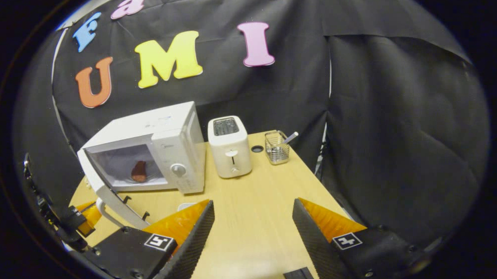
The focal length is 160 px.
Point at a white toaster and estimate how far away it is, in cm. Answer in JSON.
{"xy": [226, 130], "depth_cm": 54.2}
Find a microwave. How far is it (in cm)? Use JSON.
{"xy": [142, 155], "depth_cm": 57.2}
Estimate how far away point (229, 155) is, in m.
0.481
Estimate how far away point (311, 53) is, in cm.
72.8
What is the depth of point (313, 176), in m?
0.492
